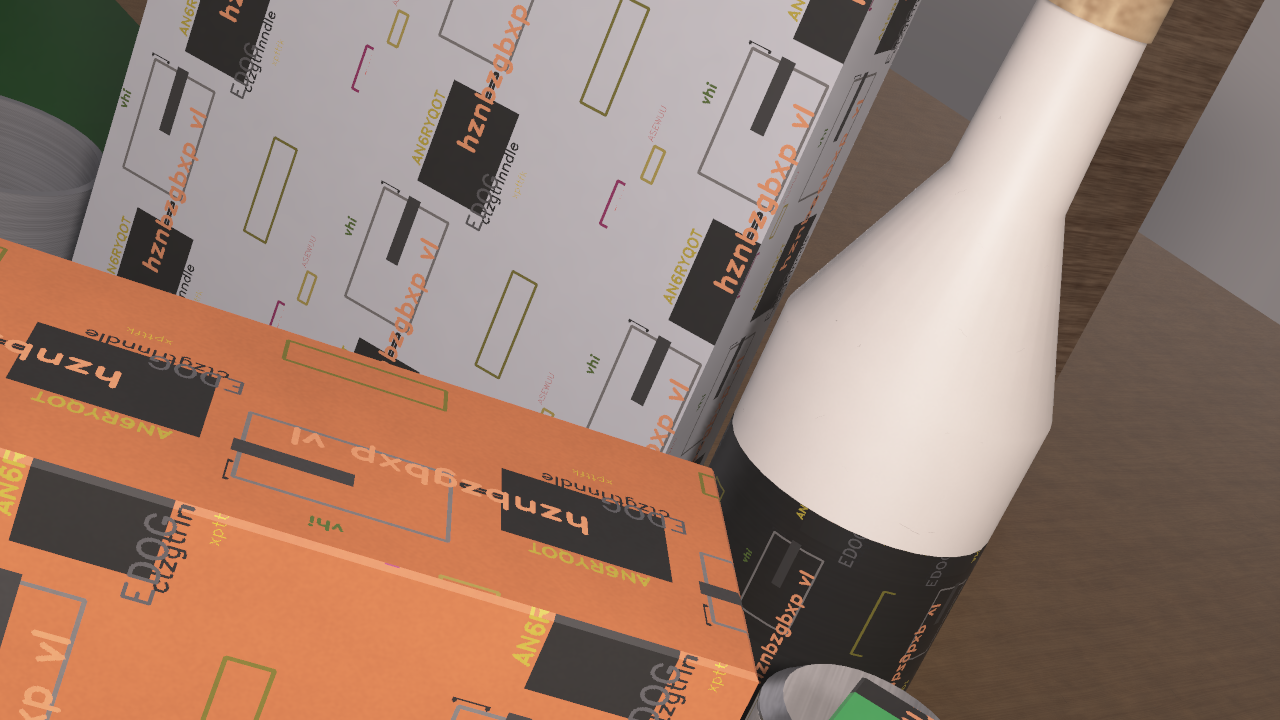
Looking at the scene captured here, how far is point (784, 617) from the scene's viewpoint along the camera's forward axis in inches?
18.10

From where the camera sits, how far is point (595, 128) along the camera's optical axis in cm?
48.1

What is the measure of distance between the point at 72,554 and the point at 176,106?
326mm

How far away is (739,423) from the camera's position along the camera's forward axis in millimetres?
472

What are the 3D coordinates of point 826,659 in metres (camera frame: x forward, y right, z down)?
(0.462, 0.048, 0.077)

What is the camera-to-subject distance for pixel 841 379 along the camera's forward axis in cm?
44.0

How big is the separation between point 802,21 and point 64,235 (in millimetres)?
281

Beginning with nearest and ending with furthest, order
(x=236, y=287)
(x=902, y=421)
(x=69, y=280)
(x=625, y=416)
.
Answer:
(x=69, y=280) → (x=902, y=421) → (x=625, y=416) → (x=236, y=287)

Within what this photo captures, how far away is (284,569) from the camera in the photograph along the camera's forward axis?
231 millimetres

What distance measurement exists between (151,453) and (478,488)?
4.8 cm

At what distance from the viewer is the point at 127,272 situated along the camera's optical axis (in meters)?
0.553

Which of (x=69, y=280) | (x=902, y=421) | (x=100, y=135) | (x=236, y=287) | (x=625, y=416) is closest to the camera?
(x=69, y=280)

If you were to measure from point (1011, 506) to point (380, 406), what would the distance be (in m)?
2.866

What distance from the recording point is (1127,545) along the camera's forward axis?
3.093 metres

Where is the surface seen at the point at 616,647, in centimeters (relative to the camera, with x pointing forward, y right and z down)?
(24.0, -0.3, 3.9)

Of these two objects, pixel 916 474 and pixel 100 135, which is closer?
pixel 916 474

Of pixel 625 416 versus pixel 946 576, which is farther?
pixel 625 416

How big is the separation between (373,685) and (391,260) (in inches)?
11.32

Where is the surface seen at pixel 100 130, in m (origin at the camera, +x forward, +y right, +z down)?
(0.879, -0.265, -0.113)

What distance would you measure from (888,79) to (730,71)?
17.958 ft

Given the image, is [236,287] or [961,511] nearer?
[961,511]

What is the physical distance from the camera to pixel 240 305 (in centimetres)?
54.0

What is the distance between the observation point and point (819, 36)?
17.80 inches
